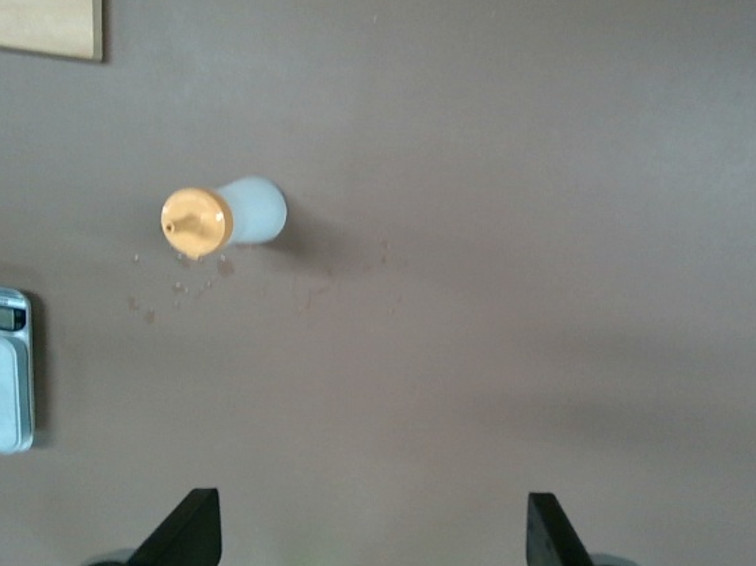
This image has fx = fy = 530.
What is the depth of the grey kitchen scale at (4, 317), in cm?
64.1
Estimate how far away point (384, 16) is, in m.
0.525
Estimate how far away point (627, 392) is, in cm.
61.4
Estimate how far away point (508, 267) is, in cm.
58.3
